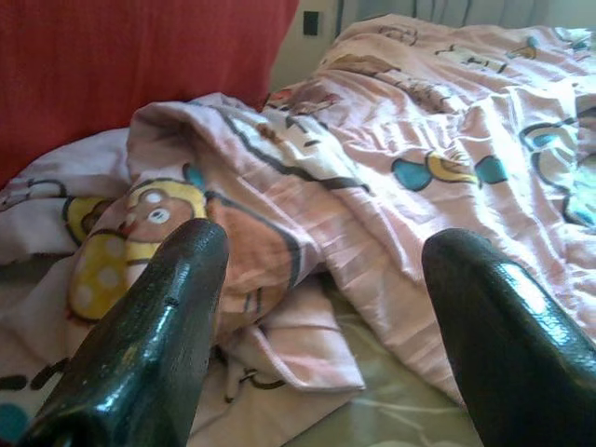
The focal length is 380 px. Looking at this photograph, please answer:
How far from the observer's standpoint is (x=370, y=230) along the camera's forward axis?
309 millimetres

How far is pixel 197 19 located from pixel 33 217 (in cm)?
26.8

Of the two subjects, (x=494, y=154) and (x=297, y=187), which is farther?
(x=494, y=154)

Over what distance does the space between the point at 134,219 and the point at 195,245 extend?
185 mm

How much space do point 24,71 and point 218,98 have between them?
12.13 inches

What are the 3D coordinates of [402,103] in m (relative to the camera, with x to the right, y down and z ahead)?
(0.187, -0.211, 0.660)

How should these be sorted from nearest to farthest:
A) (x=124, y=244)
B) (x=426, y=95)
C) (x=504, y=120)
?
1. (x=124, y=244)
2. (x=504, y=120)
3. (x=426, y=95)

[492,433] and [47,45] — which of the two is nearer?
[492,433]

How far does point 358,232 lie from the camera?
1.006ft

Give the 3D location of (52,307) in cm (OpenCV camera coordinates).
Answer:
(-17.5, 6.1, 26.7)

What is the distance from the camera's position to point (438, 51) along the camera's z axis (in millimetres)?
985

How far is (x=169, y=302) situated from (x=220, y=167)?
0.245 meters

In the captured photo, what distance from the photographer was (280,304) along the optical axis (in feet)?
0.919

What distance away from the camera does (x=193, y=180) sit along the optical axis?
28.6 cm

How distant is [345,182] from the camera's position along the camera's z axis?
315 millimetres

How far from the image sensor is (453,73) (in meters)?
0.844

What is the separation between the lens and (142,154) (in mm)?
300

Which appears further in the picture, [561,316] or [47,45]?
[47,45]

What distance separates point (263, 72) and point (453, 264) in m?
0.650

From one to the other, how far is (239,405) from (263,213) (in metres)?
0.139

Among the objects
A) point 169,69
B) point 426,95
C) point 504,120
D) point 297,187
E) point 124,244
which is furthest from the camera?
point 426,95

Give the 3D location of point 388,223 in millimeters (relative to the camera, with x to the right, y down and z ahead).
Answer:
(77, 0, 316)

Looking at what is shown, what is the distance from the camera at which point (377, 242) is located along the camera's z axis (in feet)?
1.008
